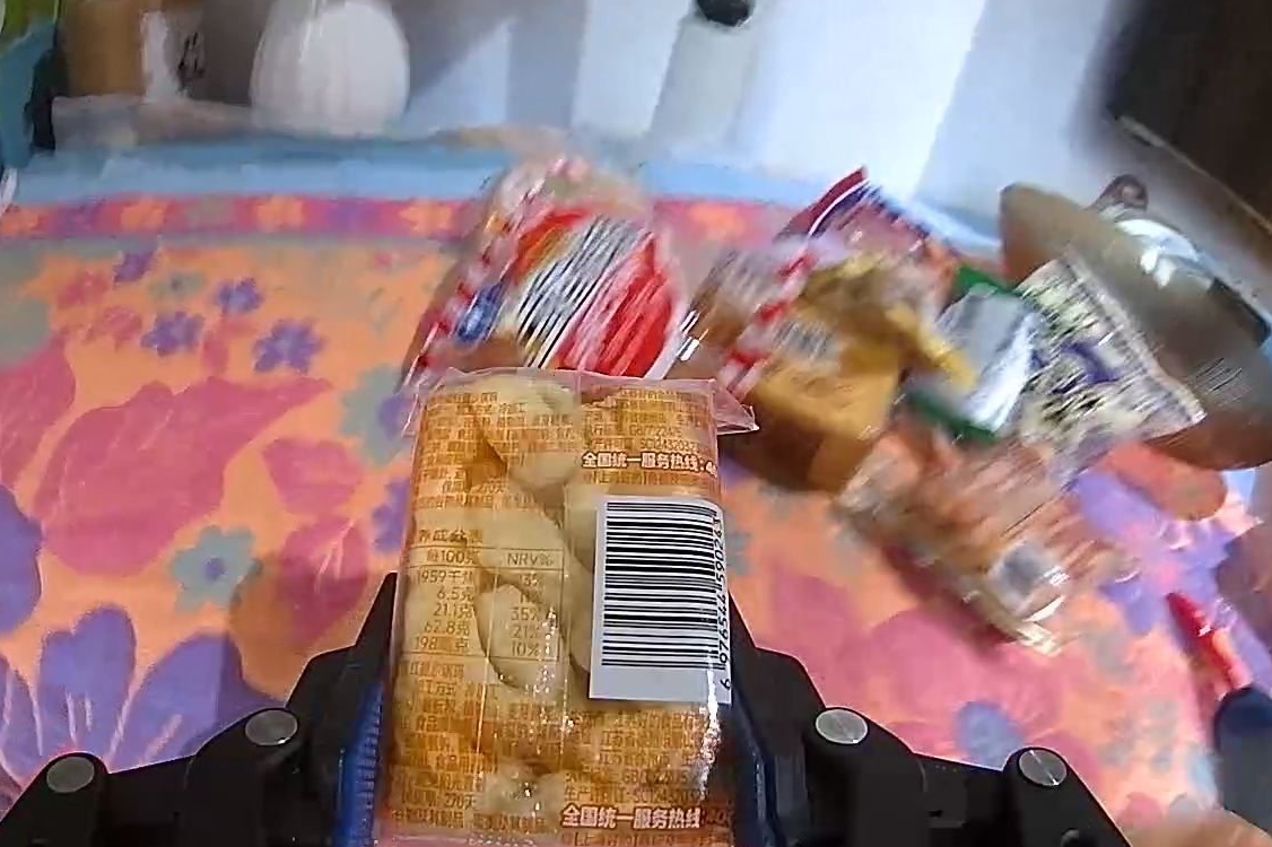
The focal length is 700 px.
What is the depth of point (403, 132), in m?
0.368
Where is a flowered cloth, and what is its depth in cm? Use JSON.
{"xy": [119, 486], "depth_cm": 19.0}
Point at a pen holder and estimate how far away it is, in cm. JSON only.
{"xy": [131, 42], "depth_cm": 29.7}
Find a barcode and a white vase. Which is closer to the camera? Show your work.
Barcode: at (659, 577), depth ~ 9.1 cm
White vase: at (332, 62), depth ~ 32.8 cm
Depths: 9.1 < 32.8
Closer to the camera: barcode
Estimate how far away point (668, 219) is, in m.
0.350
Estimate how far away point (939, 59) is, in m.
0.451
